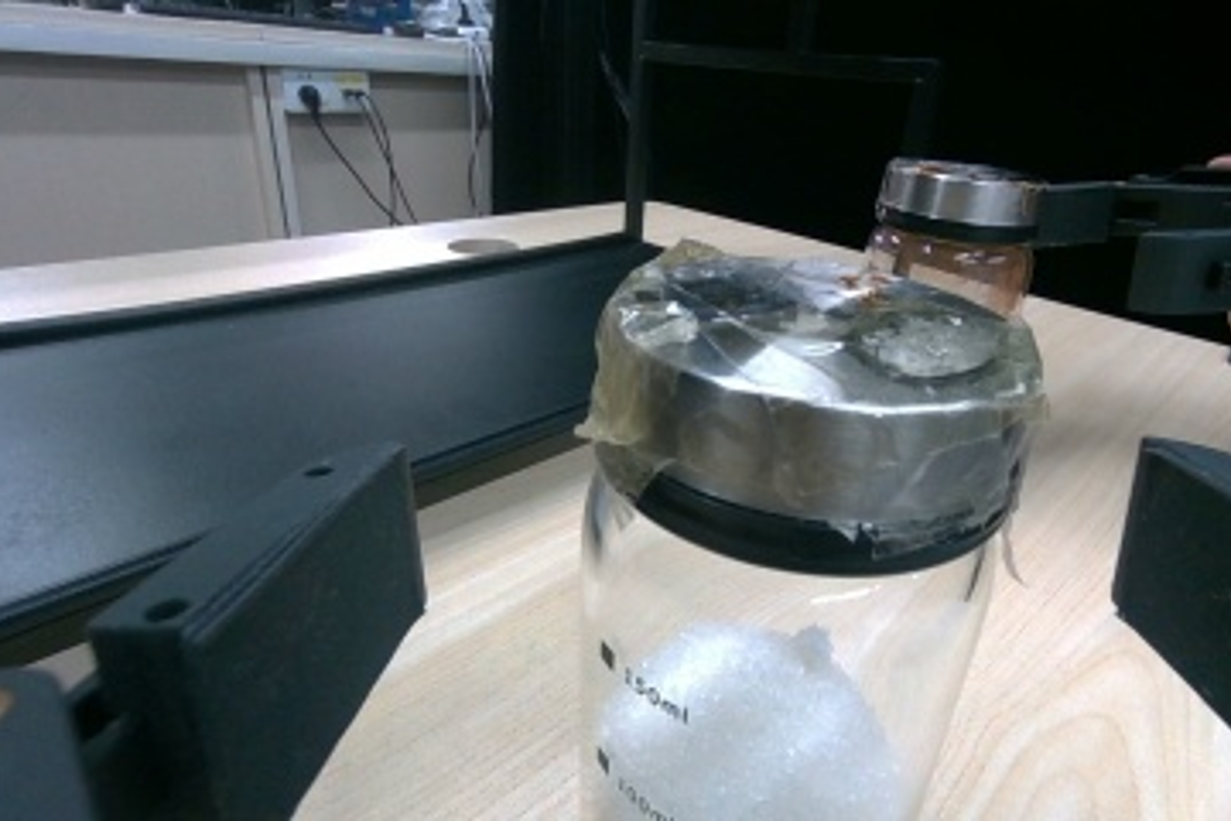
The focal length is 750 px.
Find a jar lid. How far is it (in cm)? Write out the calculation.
Location: (952, 196)
Opposite edges: (884, 190), (1033, 205)
Size in the image = sqrt((1033 - 884)**2 + (205 - 190)**2) = 150 px
Physical size ~ 5.1 cm
Distance = focal length * physical size / size in the image = 750 * 5.1 / 150 = 25.5 cm
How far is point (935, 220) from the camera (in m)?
0.26
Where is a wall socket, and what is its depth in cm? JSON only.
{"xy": [333, 83], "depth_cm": 151.5}
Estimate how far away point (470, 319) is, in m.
0.38
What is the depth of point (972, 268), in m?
0.26
